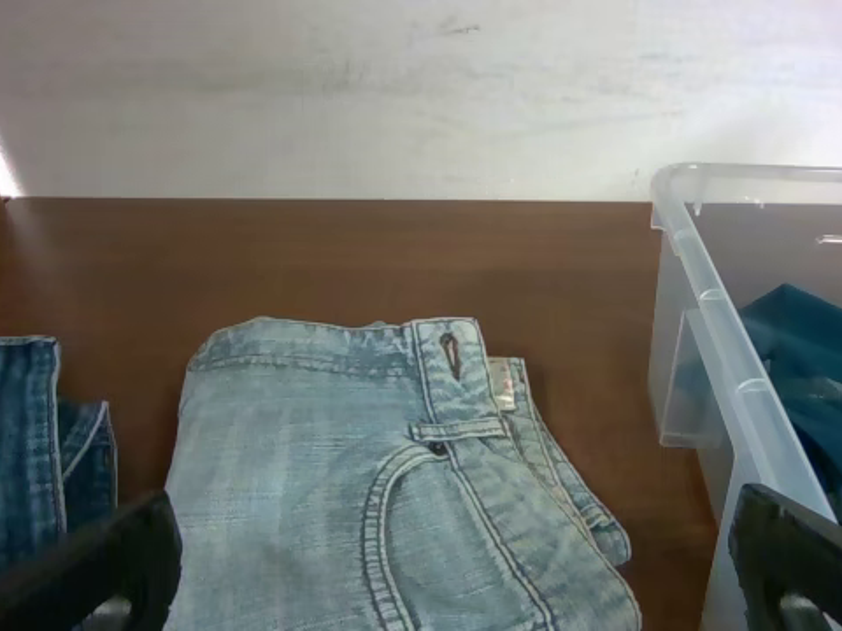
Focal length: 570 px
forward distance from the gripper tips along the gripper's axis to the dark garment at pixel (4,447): 138 mm
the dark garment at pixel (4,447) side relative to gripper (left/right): Left
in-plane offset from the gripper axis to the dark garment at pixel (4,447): Left: 212 mm, then down: 98 mm
